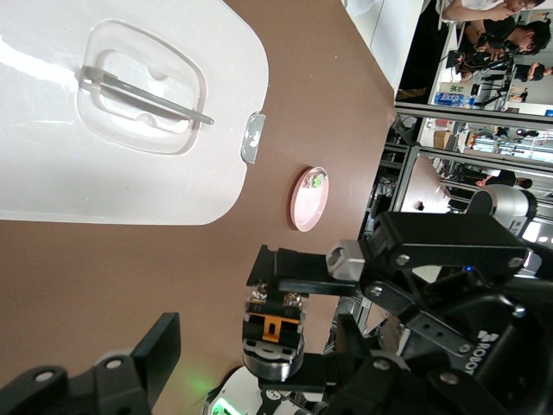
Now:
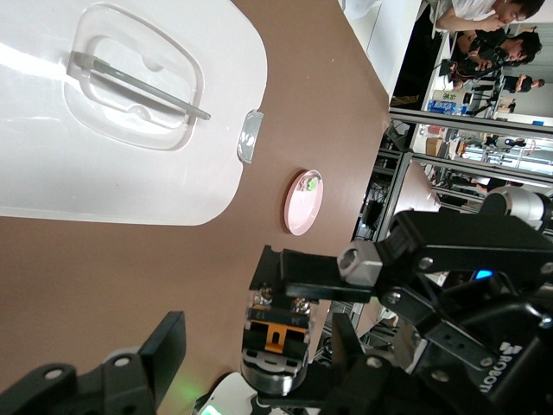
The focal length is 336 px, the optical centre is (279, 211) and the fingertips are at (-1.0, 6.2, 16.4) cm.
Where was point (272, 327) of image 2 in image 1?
[268, 319]
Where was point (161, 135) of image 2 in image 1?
[167, 140]
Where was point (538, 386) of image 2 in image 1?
[513, 370]
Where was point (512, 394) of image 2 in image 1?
[491, 378]
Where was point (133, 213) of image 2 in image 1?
[142, 214]
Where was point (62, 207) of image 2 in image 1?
[76, 211]
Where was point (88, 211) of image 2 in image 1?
[100, 214]
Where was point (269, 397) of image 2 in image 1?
[269, 383]
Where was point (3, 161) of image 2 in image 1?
[22, 170]
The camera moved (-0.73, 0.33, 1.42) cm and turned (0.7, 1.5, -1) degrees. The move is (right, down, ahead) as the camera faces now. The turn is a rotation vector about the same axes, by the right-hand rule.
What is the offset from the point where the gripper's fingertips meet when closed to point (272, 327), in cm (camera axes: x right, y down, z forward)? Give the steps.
In image 1: (268, 319)
Lens distortion: small
Corrected for the turn = (268, 319) rotated by (-0.7, -1.5, 1) degrees = (257, 323)
Disparity in x = 257 - 272 = -15 px
Pixels from centre = 257 - 279 = -22 px
Depth = (focal length * move right - pixels from centre * move ahead) / disparity = (336 * (-0.73) - (-22) * 1.42) / (-15) = (-245.28 - (-31.24)) / (-15) = -214.04 / (-15) = 14.3 cm
Right of the camera = (x - centre x) * depth / focal length = (272 - 279) * 14.3 / 336 = -0.3 cm
Down from the camera = (y - centre y) * depth / focal length = (327 - 211) * 14.3 / 336 = 4.9 cm
Offset = (right, down, depth) - fingertips = (-0.3, 4.9, 14.3) - (-1.0, 6.2, 16.4) = (0.7, -1.3, -2.1) cm
Between the fingers? maybe
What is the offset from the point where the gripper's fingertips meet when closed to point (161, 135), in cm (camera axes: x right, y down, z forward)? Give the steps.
In image 1: (167, 140)
Lens distortion: small
Corrected for the turn = (167, 140) rotated by (-0.7, -1.5, 1) degrees = (159, 142)
Disparity in y = 142 - 135 = 7 px, too small to triangulate
Depth by eye ≈ 30.7 cm
Right of the camera = (x - centre x) * depth / focal length = (161 - 279) * 30.7 / 336 = -10.8 cm
Down from the camera = (y - centre y) * depth / focal length = (135 - 211) * 30.7 / 336 = -6.9 cm
Offset = (right, down, depth) - fingertips = (-10.8, -6.9, 30.7) - (-1.0, 6.2, 16.4) = (-9.8, -13.1, 14.3) cm
Between the fingers? no
